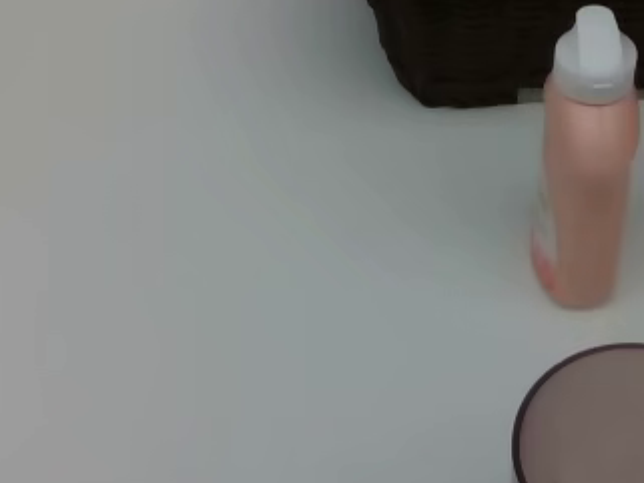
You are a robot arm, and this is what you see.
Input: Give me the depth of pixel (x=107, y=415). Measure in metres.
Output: Its depth is about 0.447 metres.
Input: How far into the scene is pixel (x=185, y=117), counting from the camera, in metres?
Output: Approximately 0.550 metres.
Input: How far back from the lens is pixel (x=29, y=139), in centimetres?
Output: Approximately 54.6 centimetres.
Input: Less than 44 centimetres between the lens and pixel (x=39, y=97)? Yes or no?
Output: no
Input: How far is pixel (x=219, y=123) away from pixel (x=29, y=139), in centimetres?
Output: It's about 8.1 centimetres.
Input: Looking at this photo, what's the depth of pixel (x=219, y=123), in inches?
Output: Maybe 21.5 inches.
